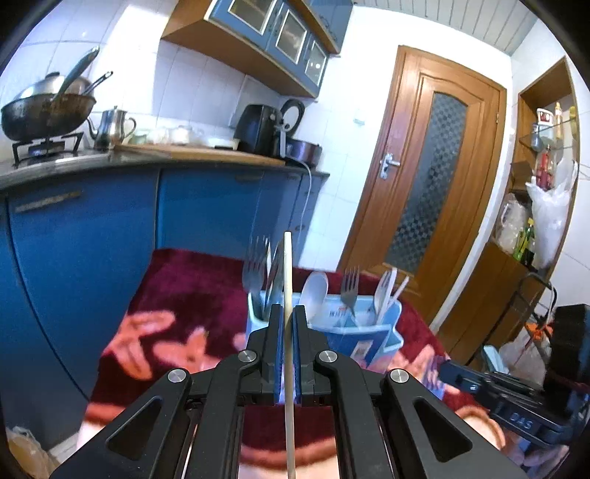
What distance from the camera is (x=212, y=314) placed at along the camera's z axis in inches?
12.91

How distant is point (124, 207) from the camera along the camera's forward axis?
39.7cm

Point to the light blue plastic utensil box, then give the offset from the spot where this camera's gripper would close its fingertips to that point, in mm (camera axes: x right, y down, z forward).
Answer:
[384,332], offset (97, 48, 79)

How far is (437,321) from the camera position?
137.9 cm

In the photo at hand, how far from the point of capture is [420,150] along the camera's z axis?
3.882 ft

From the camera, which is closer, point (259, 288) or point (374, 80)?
point (259, 288)

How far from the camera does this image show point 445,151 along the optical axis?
3.656 ft

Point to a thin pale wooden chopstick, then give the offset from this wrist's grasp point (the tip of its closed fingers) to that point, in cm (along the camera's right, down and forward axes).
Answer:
(288, 280), offset (-0.1, -1.8, 0.1)

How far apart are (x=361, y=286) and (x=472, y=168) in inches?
51.30

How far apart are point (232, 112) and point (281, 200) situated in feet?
2.164

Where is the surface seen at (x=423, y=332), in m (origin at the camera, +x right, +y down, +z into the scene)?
(0.283, 0.171, 0.401)

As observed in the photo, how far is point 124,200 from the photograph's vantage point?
390mm

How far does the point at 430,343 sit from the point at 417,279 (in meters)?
1.214

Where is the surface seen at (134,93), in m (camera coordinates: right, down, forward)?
(-0.642, -0.652, 0.597)

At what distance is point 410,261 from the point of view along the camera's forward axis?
143.0 cm

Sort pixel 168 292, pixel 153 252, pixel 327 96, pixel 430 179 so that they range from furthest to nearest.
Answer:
pixel 327 96
pixel 430 179
pixel 153 252
pixel 168 292

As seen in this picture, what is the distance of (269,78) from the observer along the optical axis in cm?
110.0

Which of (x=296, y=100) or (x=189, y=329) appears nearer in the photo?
(x=189, y=329)

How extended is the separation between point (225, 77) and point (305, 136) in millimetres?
728
